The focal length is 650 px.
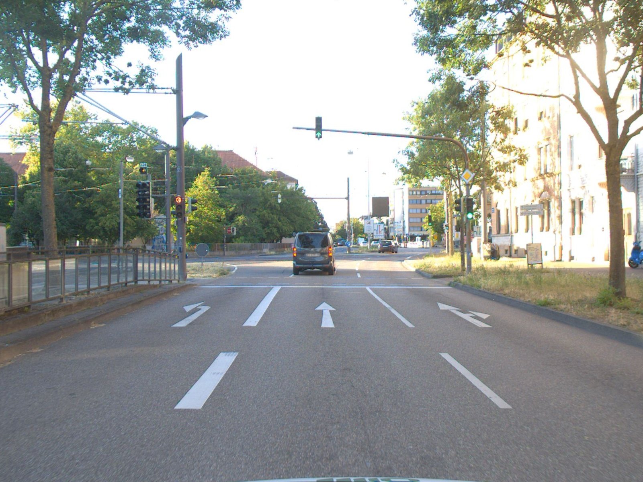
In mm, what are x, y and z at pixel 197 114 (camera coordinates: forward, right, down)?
(25311, -4797, -4687)

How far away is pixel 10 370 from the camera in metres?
7.99

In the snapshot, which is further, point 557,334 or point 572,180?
point 572,180

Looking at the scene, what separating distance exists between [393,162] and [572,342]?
64.6ft

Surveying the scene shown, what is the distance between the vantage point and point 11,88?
13.3 m

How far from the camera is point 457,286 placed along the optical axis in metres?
22.6

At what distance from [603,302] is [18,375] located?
1105cm

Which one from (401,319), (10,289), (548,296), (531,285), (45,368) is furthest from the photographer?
(531,285)

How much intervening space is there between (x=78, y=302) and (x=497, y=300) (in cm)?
1060

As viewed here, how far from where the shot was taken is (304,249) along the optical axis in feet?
94.3

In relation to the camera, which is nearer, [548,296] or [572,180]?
[548,296]

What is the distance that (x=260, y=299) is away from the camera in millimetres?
17423

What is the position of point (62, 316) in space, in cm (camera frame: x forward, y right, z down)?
(1167, -461, 128)

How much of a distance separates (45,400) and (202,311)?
7944 mm

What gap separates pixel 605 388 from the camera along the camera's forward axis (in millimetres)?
6898

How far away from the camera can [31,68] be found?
13.3 meters

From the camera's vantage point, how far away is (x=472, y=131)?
26.9 m

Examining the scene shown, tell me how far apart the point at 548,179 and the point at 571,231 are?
4.27 meters

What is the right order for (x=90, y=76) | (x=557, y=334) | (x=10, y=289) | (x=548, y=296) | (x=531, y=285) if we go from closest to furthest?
(x=10, y=289), (x=557, y=334), (x=548, y=296), (x=90, y=76), (x=531, y=285)

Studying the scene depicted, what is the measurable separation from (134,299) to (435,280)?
1421 centimetres

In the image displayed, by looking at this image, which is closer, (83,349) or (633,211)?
(83,349)

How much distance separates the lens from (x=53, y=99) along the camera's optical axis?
44.8 ft

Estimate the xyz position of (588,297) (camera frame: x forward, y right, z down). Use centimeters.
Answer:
(1498, 621, 125)
